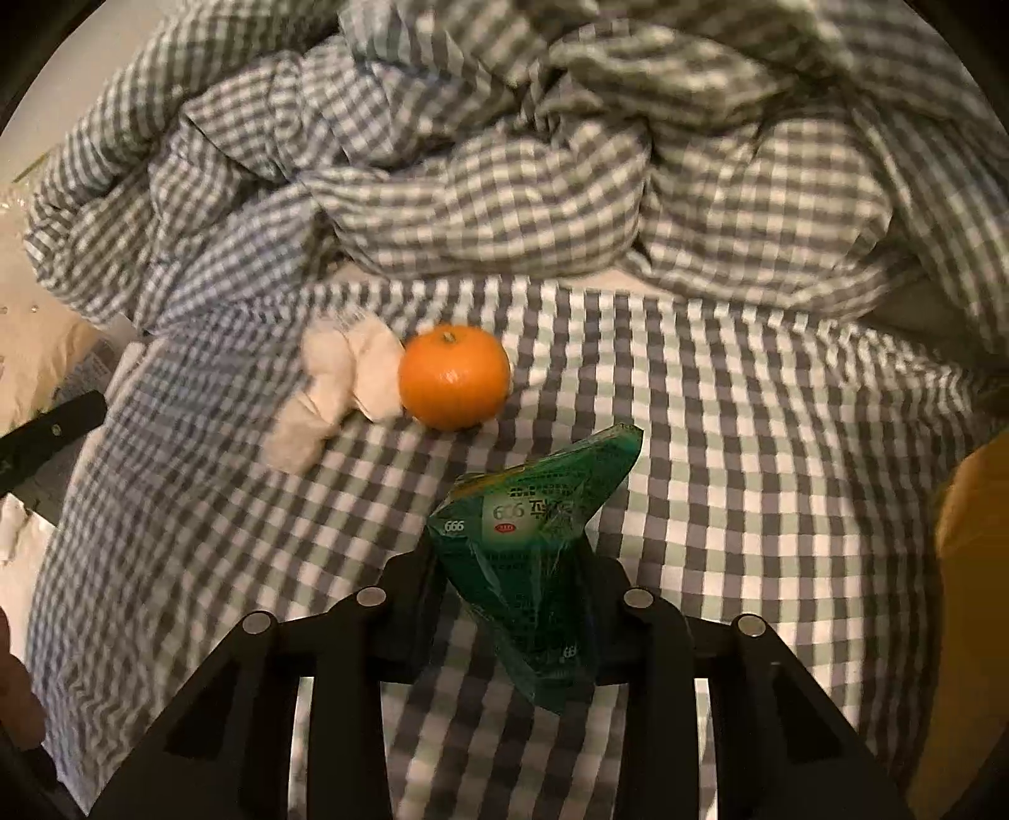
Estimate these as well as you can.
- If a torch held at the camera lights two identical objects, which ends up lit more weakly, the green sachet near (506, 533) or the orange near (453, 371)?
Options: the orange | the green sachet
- the orange
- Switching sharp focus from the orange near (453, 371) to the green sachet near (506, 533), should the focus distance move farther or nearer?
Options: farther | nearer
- nearer
